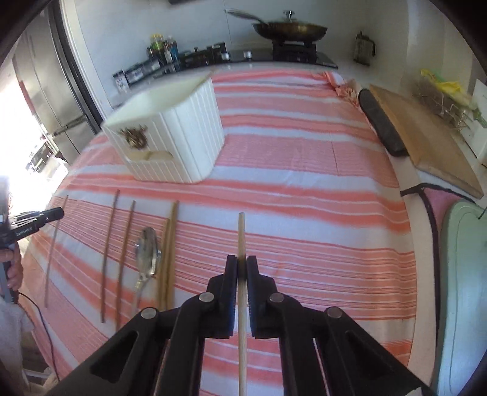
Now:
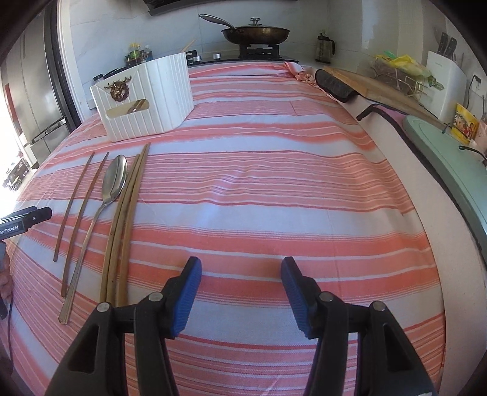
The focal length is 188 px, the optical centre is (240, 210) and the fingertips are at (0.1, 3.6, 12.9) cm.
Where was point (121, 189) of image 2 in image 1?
[156, 264]
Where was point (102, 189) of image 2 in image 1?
[136, 258]
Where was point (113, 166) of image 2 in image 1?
[145, 243]
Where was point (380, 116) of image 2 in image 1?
[423, 204]
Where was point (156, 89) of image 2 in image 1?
[179, 144]
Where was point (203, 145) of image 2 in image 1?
[235, 219]
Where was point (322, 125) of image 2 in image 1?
[363, 198]
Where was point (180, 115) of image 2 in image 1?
[209, 161]
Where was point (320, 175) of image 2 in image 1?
[349, 278]
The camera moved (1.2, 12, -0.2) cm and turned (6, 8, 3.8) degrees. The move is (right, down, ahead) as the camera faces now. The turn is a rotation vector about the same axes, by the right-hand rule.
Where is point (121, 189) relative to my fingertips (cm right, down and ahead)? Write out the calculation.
Match in image 1: (156, 264)
Lens distortion: too large to triangulate
Estimated depth ≈ 18.1 cm
Right of the camera ≈ -13.5 cm
Down from the camera ≈ -2.4 cm
From the fingertips = (right, down, depth) − fingertips = (-13.5, -2.4, 18.1) − (0.1, 3.6, 12.9) = (-13.6, -6.0, 5.2) cm
Between the fingers? no
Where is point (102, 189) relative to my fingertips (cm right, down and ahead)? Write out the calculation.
Match in image 1: (136, 258)
Lens distortion: too large to triangulate
Estimated depth ≈ 17.9 cm
Right of the camera ≈ -16.6 cm
Down from the camera ≈ -2.5 cm
From the fingertips = (right, down, depth) − fingertips = (-16.6, -2.5, 17.9) − (0.1, 3.6, 12.9) = (-16.7, -6.1, 5.0) cm
Between the fingers? no
